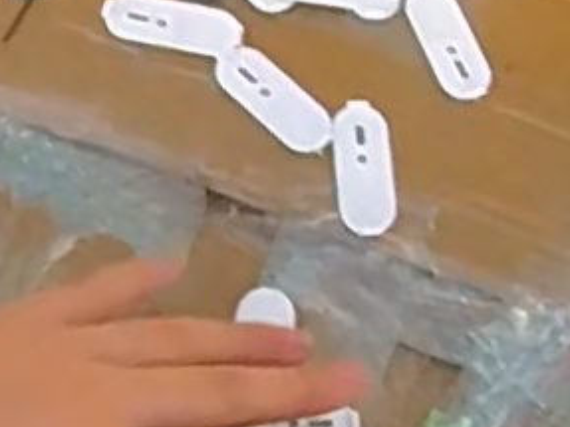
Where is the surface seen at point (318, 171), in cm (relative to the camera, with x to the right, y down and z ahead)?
(1.2, -1.5, 39.8)

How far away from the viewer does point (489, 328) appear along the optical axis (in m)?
0.387

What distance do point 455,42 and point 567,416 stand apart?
14.2cm

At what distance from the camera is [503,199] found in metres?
0.400

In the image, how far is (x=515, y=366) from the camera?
38.5cm

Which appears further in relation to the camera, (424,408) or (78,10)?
(78,10)

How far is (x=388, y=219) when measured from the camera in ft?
1.291

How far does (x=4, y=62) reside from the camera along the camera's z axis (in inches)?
16.32

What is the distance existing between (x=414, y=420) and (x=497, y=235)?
0.072 meters

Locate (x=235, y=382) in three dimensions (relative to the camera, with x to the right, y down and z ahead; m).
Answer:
(-0.014, 0.047, 0.310)

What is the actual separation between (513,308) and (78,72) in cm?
17.8

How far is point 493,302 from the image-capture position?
0.389 meters

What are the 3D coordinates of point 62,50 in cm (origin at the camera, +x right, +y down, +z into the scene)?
(-8.2, -6.0, 41.4)

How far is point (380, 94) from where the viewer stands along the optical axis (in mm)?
411

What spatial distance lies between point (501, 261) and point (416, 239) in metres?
0.031

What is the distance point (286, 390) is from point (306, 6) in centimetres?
16.7

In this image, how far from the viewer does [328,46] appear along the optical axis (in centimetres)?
41.7

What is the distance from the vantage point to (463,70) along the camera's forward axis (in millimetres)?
416

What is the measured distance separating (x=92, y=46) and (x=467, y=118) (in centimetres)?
14.0
